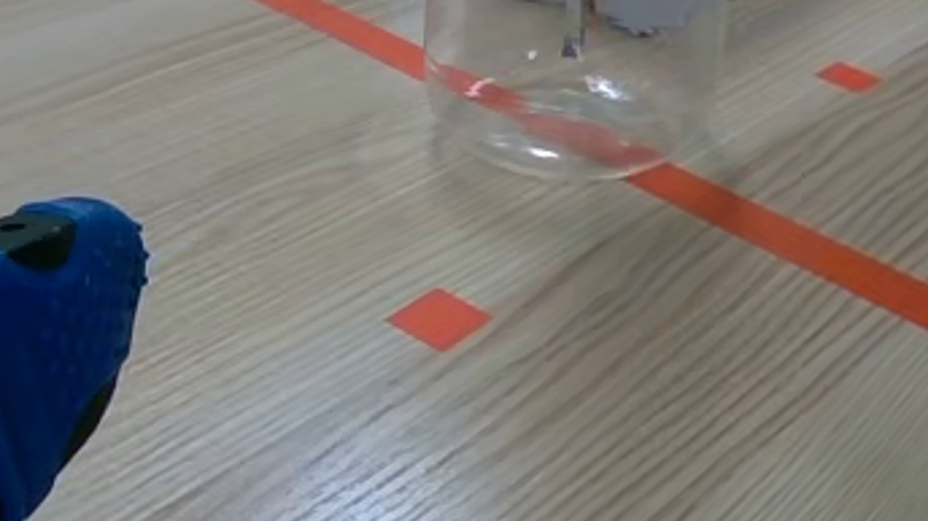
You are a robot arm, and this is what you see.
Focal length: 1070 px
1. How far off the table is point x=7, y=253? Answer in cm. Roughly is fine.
Around 12 cm.
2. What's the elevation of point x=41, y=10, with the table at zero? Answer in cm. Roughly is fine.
Around 0 cm.
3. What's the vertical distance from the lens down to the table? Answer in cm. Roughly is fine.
Around 17 cm.
